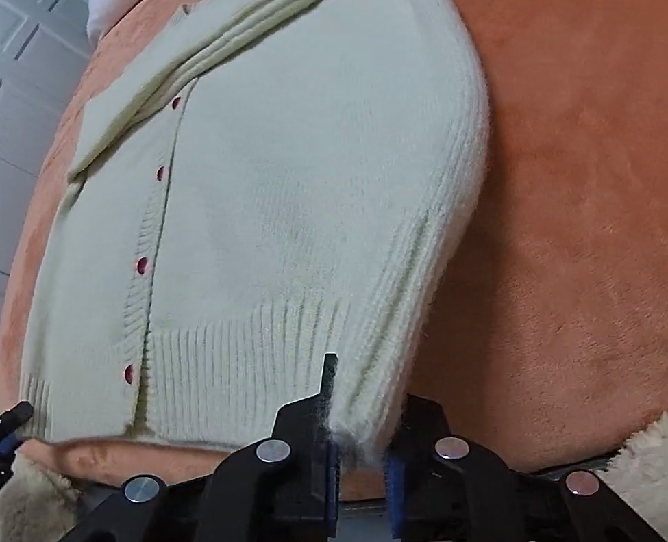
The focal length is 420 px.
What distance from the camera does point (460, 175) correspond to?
129mm

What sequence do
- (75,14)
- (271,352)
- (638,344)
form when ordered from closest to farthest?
(638,344), (271,352), (75,14)

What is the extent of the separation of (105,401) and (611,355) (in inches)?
10.89

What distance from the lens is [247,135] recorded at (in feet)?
0.792

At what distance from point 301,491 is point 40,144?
1705 millimetres

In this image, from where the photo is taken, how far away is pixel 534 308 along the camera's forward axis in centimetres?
13.3

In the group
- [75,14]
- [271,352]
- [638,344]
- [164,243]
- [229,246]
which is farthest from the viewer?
[75,14]

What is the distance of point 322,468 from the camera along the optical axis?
78mm

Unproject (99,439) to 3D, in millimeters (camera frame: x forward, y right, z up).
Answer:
(243, -162, -115)

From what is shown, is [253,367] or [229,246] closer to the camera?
[253,367]

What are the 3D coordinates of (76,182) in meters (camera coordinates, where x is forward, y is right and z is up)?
(0.424, -0.303, 0.102)

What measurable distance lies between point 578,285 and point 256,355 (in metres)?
0.128

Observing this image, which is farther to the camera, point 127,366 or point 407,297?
point 127,366

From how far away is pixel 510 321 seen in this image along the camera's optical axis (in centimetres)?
13.7

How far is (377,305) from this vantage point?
4.48 inches

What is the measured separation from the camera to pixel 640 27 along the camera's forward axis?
132 mm

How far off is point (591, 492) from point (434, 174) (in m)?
0.101

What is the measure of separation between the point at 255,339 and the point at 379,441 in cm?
10.0

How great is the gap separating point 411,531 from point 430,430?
2.5 cm

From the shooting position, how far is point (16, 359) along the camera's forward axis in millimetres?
445

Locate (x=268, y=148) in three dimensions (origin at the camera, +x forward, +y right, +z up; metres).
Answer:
(0.224, -0.036, 0.067)

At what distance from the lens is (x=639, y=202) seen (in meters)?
0.119

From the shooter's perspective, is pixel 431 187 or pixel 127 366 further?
pixel 127 366
